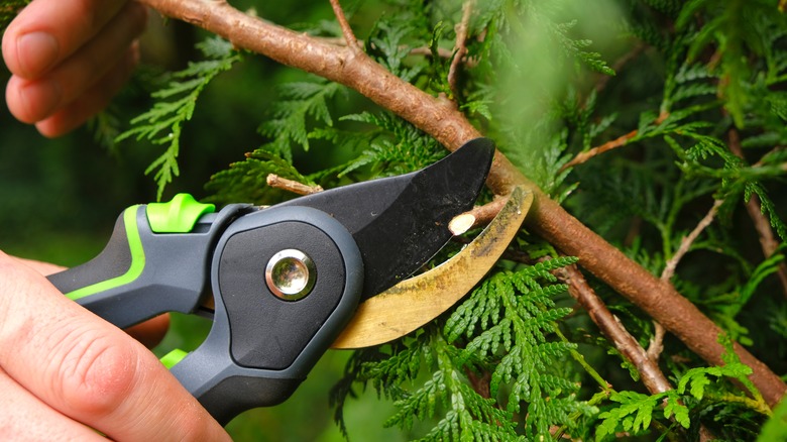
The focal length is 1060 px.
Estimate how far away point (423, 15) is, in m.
0.328
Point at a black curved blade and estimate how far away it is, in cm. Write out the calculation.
Position in the image: (406, 213)
Edges: (355, 241), (490, 162)
Span in the image = sqrt((490 - 355)^2 + (241 - 162)^2) = 156 px
True span ≈ 4.2 cm
Distance = focal length * true span / span in the image = 1060 * 4.2 / 156 = 28.5 cm
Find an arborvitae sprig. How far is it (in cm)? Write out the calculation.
Position in the image: (522, 342)
Edges: (497, 273), (548, 435)
Span in the image = sqrt((548 - 497)^2 + (435 - 273)^2) = 170 px
True span ≈ 4.5 cm
Distance = focal length * true span / span in the image = 1060 * 4.5 / 170 = 28.1 cm
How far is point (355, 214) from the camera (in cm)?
28.9
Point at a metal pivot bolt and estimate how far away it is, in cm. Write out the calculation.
Position in the image: (291, 274)
Edges: (289, 248), (293, 300)
Span in the image = sqrt((293 - 289)^2 + (300 - 248)^2) = 52 px
True span ≈ 1.4 cm
Distance = focal length * true span / span in the image = 1060 * 1.4 / 52 = 28.5 cm
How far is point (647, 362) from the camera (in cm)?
29.3
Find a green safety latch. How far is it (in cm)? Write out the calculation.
Position in the image: (177, 214)
Edges: (147, 220), (215, 206)
Span in the image = sqrt((215 - 147)^2 + (220 - 206)^2) = 69 px
True span ≈ 1.9 cm
Distance = focal length * true span / span in the image = 1060 * 1.9 / 69 = 29.2 cm
